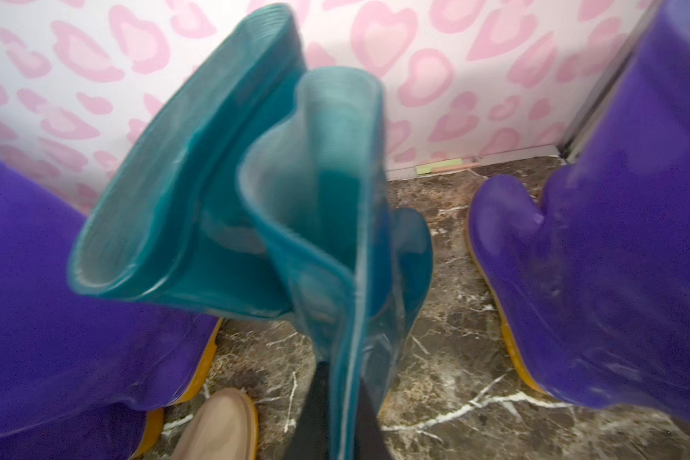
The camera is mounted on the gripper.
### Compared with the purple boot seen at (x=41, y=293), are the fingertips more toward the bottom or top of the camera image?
The fingertips are nearer the bottom of the camera image than the purple boot seen at (x=41, y=293).

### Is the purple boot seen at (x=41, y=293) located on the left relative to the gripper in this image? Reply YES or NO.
YES

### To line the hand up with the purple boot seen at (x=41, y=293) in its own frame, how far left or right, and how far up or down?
To line the gripper up with the purple boot seen at (x=41, y=293) in its own frame, it should move 20 centimetres left and 3 centimetres down.

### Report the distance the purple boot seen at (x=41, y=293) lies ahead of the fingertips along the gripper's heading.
The purple boot seen at (x=41, y=293) is 7 centimetres ahead.

